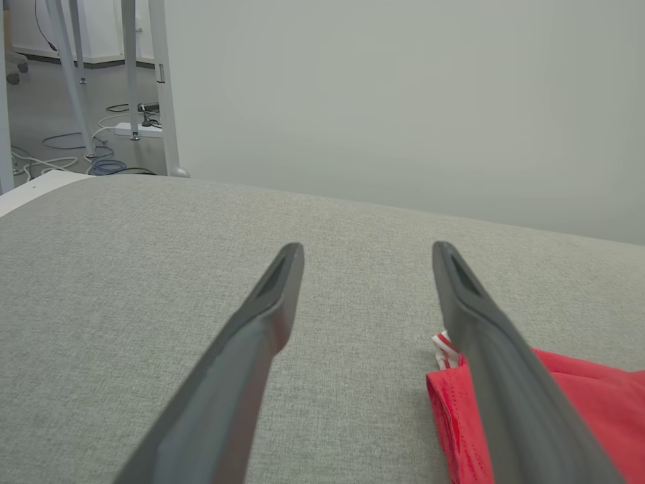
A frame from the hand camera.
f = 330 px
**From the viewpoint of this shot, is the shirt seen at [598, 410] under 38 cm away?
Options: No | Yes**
Yes

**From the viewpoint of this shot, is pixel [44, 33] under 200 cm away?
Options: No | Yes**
No

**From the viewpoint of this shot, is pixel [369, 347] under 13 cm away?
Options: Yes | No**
No

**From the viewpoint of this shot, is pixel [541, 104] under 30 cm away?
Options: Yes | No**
No

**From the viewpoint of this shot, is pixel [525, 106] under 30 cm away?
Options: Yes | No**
No

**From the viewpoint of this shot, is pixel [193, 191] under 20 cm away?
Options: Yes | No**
No

